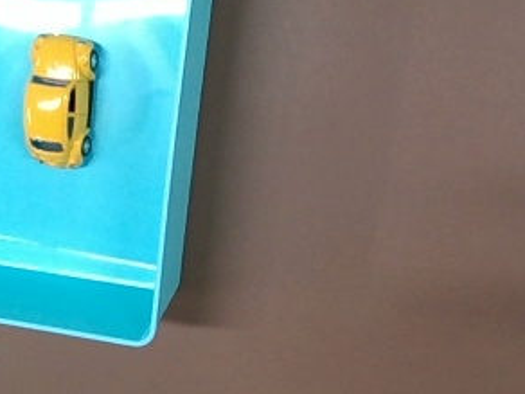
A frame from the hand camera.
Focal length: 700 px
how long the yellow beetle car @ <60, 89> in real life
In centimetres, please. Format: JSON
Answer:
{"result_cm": 10.4}
